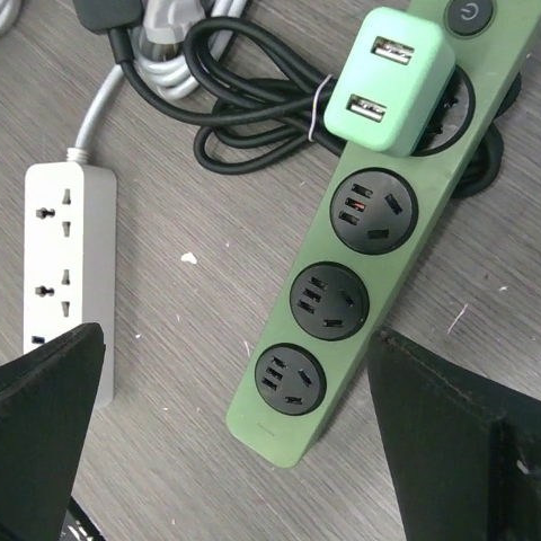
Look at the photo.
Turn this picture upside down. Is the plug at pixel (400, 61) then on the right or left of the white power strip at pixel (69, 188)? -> left
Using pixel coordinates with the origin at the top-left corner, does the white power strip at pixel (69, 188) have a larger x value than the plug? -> no
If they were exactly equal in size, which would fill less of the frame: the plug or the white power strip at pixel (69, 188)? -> the white power strip
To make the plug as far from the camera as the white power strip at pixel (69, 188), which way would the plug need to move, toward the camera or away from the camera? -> away from the camera
